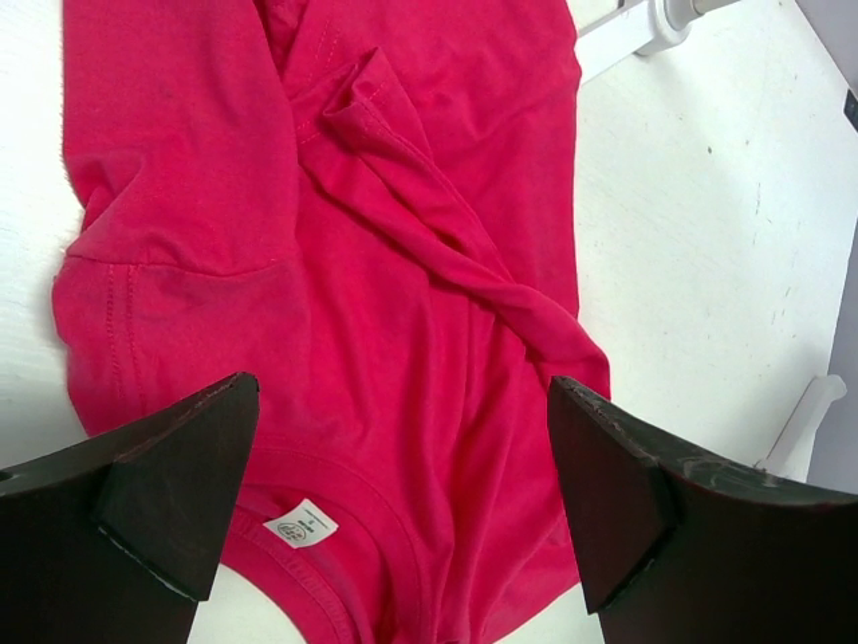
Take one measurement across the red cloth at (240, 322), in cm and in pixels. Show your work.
Physical size ≈ 29.2 cm
Edges: (56, 322), (577, 322)
Size in pixels = 577 − 56 = 521 px
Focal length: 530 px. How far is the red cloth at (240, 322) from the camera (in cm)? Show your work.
Distance = focal length × physical size ÷ size in pixels = 530 × 29.2 ÷ 521 = 29.7 cm
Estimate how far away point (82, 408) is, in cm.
22.9
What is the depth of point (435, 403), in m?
0.323
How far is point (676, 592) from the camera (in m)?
0.073
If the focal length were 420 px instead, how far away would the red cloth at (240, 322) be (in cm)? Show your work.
Distance = focal length × physical size ÷ size in pixels = 420 × 29.2 ÷ 521 = 23.5 cm
